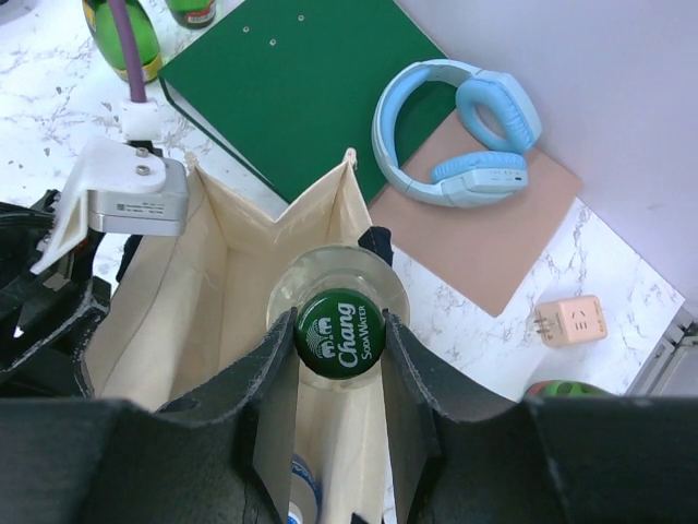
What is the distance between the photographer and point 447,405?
0.231 feet

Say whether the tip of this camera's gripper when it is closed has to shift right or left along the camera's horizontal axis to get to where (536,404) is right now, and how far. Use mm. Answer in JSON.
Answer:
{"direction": "right", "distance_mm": 17}

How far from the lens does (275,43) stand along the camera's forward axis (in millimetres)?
528

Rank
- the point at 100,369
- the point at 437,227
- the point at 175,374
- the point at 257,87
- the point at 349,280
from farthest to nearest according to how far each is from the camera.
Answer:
the point at 437,227, the point at 257,87, the point at 175,374, the point at 100,369, the point at 349,280

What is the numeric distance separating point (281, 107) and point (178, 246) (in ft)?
0.972

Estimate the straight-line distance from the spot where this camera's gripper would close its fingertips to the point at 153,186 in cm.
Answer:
11.3

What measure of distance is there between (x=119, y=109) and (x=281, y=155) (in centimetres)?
22.5

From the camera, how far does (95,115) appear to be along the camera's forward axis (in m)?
0.538

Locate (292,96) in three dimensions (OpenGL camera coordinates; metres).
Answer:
(-0.068, 0.208, -0.531)

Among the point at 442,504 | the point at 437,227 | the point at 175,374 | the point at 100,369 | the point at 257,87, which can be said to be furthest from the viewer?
the point at 437,227

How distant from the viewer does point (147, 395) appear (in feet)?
0.986

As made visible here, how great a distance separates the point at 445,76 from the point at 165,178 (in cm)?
47.2

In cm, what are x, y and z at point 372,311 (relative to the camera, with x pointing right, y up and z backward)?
(0.8, -1.5, -12.9)

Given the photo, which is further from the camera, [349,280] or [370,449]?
[370,449]

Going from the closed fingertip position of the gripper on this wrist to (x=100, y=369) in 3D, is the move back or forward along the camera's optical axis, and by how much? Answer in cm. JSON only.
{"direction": "forward", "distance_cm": 10.6}

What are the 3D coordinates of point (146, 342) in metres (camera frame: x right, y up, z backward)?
(-0.135, -0.053, -0.286)

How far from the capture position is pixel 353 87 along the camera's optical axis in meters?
0.556

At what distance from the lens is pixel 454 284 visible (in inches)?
22.30

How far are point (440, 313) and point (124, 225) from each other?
16.95 inches

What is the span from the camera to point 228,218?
398 millimetres

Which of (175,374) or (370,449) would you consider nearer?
(370,449)

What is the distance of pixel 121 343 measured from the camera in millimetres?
267

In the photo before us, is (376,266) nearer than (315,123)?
Yes

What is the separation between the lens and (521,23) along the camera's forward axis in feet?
1.625

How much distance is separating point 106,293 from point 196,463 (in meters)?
0.185

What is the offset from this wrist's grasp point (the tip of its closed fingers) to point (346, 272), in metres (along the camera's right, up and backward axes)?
(0.002, 0.017, -0.007)

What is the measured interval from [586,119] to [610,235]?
7.57 inches
